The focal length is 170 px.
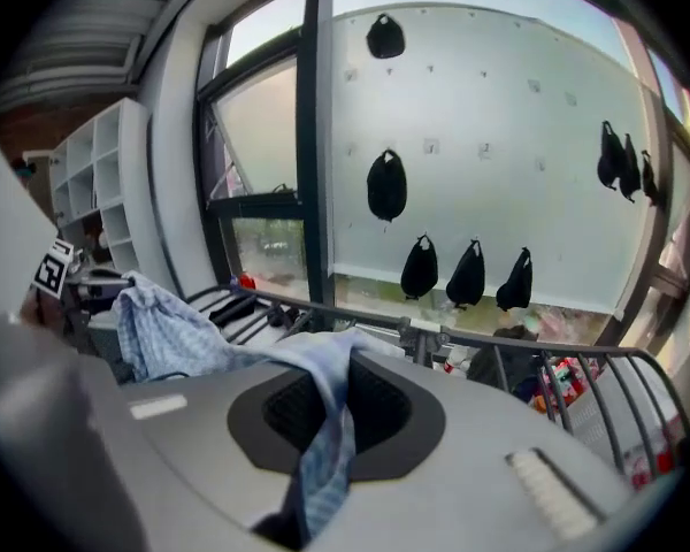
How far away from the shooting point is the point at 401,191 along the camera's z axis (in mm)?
568

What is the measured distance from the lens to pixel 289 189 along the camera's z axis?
0.763 m

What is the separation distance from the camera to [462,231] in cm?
54.7

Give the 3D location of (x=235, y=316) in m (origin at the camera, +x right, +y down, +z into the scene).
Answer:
(-0.726, 0.277, 1.034)

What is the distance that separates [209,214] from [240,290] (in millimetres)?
862

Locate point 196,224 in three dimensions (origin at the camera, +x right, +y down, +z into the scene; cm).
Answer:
(-102.0, -33.8, 94.6)

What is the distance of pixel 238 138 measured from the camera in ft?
2.501

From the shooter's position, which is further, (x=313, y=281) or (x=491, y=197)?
(x=313, y=281)

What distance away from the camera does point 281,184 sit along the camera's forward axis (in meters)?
0.787

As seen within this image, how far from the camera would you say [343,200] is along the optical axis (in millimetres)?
678

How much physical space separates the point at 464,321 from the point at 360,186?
724 mm

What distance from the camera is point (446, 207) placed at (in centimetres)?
53.7

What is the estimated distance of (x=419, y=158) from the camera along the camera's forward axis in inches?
19.77

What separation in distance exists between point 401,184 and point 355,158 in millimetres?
207

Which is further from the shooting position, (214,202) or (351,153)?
(214,202)

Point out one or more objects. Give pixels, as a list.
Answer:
- shirt (327, 438)

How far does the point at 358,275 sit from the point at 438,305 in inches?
15.05

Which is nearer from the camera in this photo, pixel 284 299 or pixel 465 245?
pixel 284 299
